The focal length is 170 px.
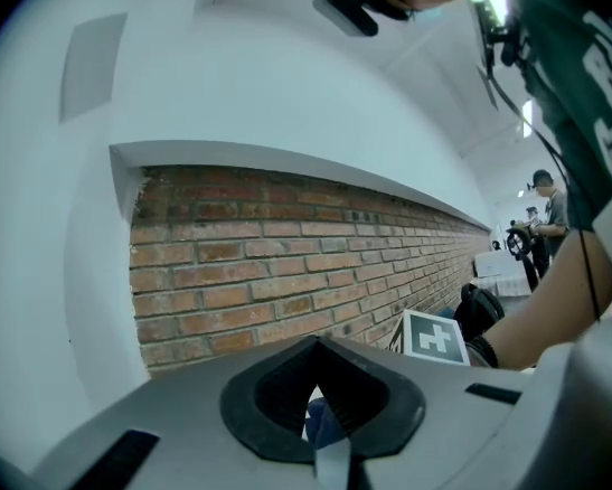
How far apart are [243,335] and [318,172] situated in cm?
52.7

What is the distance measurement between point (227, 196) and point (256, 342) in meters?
0.410

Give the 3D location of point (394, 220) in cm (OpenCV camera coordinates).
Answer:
(44.6, -12.7, 79.2)

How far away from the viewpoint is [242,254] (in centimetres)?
43.6

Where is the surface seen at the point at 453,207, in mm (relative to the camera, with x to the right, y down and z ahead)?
(1097, -301, 1005)

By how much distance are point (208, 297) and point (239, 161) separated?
358mm

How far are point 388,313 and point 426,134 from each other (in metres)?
1.556

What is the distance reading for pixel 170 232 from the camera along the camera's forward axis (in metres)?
0.368

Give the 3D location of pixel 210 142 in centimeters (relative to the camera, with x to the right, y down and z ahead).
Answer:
(-21.2, -23.1, 32.4)

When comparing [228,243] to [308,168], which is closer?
[228,243]

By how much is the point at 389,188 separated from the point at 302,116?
1.523 feet

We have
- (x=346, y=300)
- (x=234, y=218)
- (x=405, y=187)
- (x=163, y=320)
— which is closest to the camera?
(x=163, y=320)

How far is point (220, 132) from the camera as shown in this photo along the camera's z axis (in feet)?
1.089

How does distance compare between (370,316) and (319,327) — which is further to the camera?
(370,316)

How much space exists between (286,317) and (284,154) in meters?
0.439

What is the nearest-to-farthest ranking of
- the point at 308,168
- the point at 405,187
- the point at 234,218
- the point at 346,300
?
the point at 234,218 < the point at 308,168 < the point at 346,300 < the point at 405,187

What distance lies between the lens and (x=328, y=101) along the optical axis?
21.78 inches

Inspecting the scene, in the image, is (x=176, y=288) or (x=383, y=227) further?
(x=383, y=227)

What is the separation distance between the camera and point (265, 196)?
1.670ft

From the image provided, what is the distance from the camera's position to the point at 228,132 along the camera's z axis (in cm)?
34.1

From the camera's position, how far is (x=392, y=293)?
0.653m

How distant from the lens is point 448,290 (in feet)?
3.074

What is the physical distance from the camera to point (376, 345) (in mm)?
548
